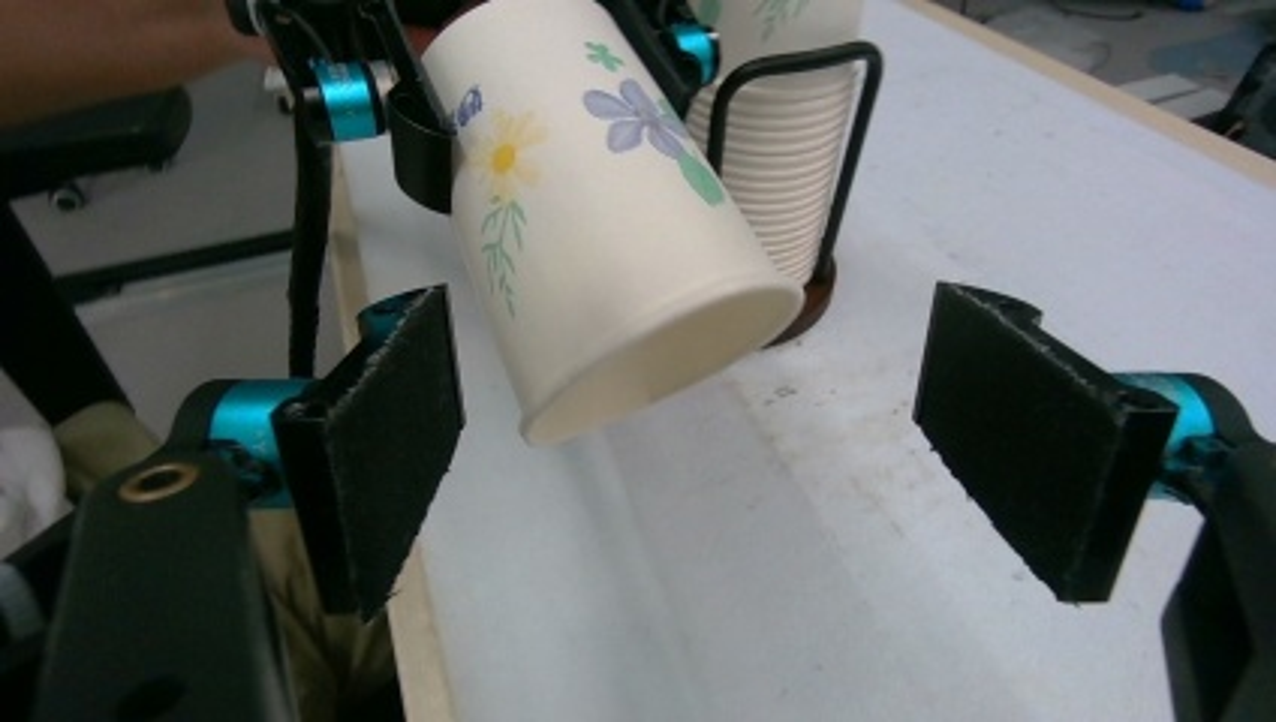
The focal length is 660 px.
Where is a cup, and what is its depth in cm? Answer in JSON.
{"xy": [603, 194], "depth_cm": 11.6}
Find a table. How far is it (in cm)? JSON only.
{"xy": [994, 182], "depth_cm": 39.8}
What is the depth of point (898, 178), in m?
0.403
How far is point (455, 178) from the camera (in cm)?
13.2
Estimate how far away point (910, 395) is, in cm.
28.7
